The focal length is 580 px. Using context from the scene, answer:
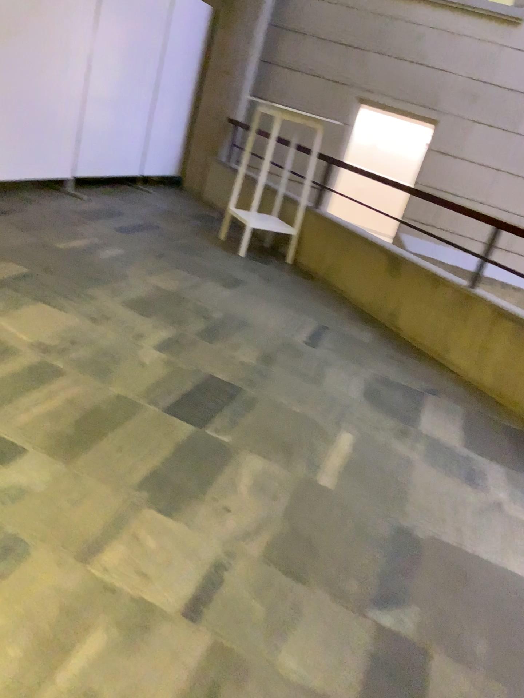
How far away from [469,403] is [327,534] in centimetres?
166

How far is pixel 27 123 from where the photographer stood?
4.31 metres

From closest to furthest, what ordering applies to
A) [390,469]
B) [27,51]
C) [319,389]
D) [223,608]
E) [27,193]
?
[223,608], [390,469], [319,389], [27,51], [27,193]

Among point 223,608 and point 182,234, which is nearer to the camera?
point 223,608

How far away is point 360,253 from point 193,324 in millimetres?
1802

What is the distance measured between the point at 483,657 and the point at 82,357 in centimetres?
181

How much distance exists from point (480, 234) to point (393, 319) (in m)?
0.80

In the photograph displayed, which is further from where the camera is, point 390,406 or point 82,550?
point 390,406

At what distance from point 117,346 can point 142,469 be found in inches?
35.6

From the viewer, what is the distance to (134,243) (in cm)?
428

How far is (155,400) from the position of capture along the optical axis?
90.5 inches

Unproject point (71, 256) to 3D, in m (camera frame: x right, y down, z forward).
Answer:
(-1.19, -0.53, 3.63)

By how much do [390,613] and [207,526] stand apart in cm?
57

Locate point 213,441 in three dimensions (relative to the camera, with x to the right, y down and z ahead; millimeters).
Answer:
(-178, 371, 2139)

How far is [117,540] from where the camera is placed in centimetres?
157

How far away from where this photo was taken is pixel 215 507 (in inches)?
71.1

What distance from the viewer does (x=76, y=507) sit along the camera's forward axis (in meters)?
1.65

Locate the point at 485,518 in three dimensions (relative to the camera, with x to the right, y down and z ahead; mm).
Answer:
(848, 667, 2186)

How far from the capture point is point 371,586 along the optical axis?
1674 mm

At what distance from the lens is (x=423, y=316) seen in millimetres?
3822

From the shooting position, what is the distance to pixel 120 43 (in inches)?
195

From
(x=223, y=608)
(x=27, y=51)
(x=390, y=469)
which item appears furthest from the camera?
(x=27, y=51)

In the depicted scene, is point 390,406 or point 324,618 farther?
point 390,406
